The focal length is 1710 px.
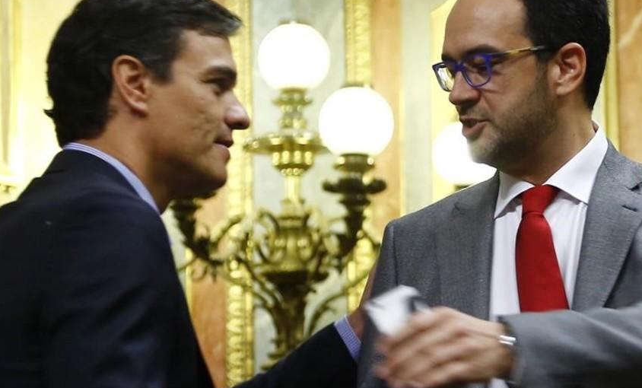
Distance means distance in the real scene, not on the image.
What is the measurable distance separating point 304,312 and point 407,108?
106 centimetres

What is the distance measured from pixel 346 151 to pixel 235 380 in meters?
1.45

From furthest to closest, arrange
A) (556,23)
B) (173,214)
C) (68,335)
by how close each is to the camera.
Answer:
(173,214), (556,23), (68,335)

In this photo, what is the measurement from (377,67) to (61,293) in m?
4.63

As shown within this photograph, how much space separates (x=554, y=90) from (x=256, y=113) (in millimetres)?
4037

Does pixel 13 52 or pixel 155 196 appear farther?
pixel 13 52

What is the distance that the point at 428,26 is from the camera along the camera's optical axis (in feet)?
22.9

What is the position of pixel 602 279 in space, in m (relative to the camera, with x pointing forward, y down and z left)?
(2.68, 0.13, -0.44)

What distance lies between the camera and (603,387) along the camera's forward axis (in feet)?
8.05

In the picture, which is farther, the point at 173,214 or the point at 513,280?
the point at 173,214

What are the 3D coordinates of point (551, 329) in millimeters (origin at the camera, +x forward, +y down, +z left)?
(2415, 192, -326)

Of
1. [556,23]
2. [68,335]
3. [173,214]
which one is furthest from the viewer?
[173,214]

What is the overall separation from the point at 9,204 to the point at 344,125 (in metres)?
3.06

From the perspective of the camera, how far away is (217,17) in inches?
115

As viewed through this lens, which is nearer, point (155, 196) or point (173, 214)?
point (155, 196)

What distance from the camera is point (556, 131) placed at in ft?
9.63

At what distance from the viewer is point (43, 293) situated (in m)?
2.51

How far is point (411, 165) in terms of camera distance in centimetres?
692

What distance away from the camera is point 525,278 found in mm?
2746

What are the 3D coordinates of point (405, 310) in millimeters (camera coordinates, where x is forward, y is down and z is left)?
(2356, 161, -116)

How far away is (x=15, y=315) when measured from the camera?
8.31 ft

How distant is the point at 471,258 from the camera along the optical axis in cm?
284

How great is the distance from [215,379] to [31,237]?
415 centimetres
